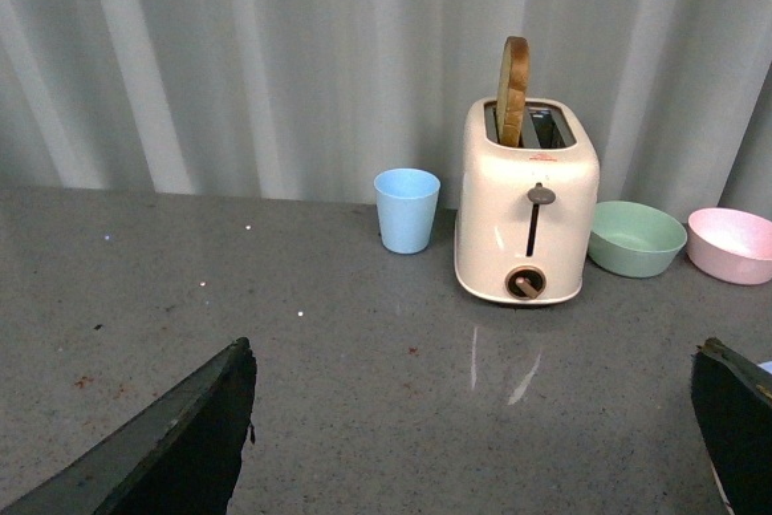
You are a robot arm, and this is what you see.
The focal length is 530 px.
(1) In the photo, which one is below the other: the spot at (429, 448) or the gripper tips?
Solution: The spot at (429, 448) appears below the gripper tips in the photo.
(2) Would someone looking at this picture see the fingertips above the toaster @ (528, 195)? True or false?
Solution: False.
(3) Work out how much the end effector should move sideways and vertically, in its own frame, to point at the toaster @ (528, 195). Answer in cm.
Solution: Move 8.4 centimetres to the right and 12.5 centimetres down.
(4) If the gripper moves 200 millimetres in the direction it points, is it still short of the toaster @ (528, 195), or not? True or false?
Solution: true
